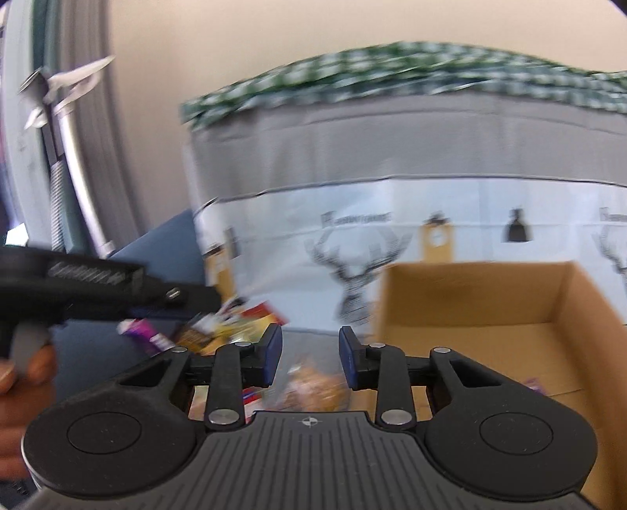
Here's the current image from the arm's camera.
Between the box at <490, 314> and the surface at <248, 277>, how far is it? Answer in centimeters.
46.3 centimeters
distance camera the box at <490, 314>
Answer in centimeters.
34.9 centimeters
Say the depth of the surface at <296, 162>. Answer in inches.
21.7 inches
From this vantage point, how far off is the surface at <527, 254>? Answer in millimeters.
448 millimeters
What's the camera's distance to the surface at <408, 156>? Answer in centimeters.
50.1 centimeters
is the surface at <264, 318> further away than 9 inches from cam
yes
